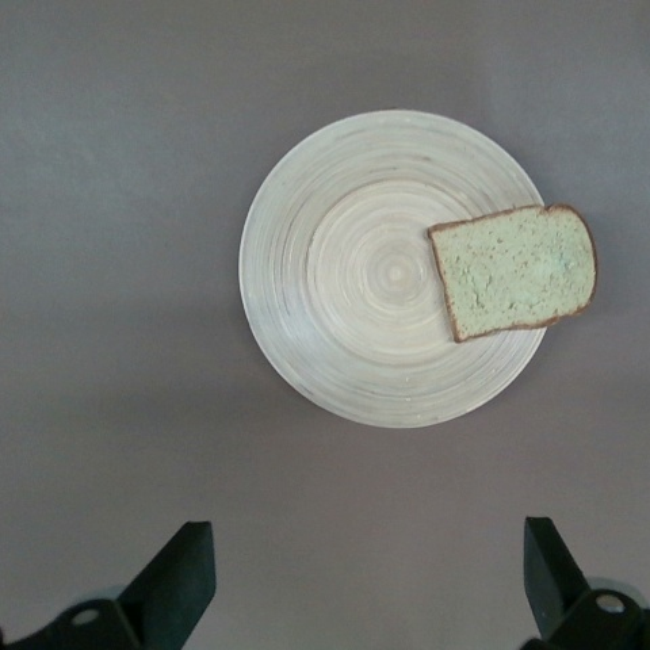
What distance along the pointing axis separates the jaws from the bread at (x=516, y=267), in centimetres? Roughly is fine. Answer in JSON.
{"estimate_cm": 32}
Relative to my fingertips, how far to the side is the plate at (x=341, y=290), in centimetres? Roughly is fine. Answer in JSON. Positive means right.
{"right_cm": -5}
Is the plate at (x=341, y=290) still farther away than 70cm along the line the tool tip is pointing? Answer in JSON.
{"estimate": false}
hmm, the bread at (x=516, y=267)... left of my hand or right? Answer in JSON.
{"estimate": "right"}
